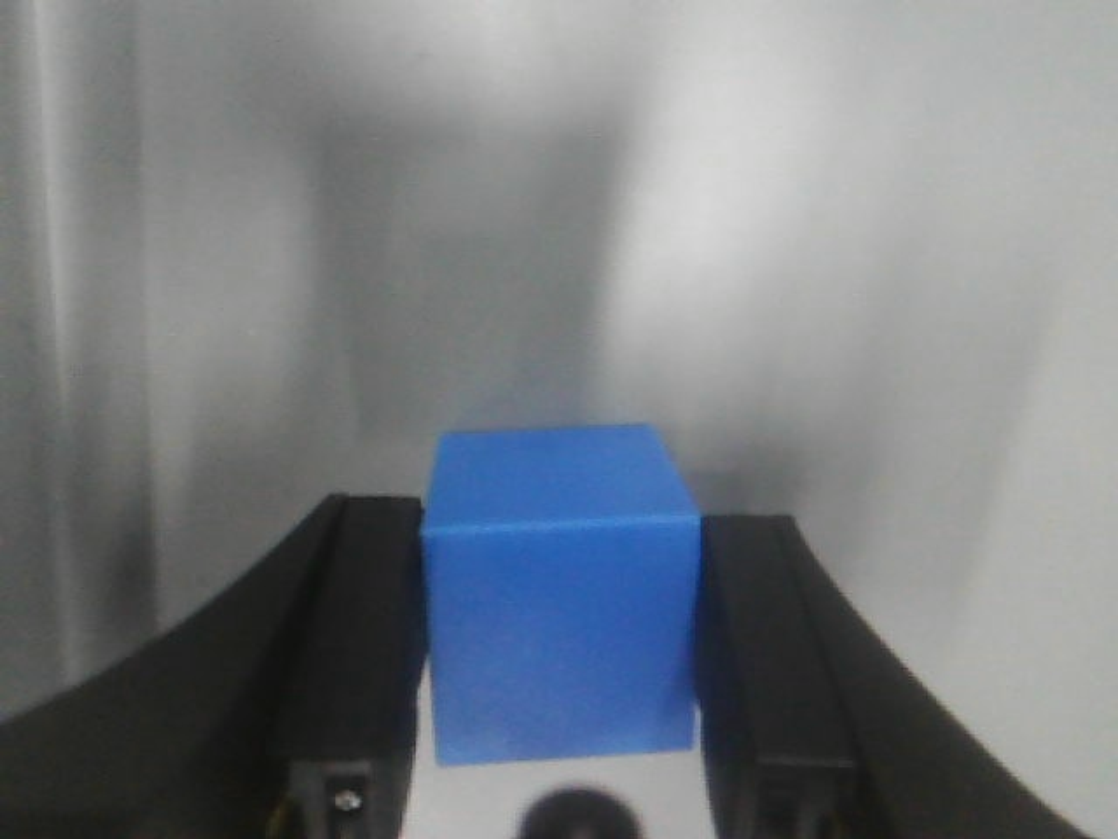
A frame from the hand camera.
1. How much jaw opening does the blue block @ [561, 532] require?
The true width of the blue block @ [561, 532] is 34 millimetres.
2. Tell me how far into the scene the blue block @ [561, 532] sits, measured from the camera.
Measured from the camera, the blue block @ [561, 532] is 107 millimetres away.
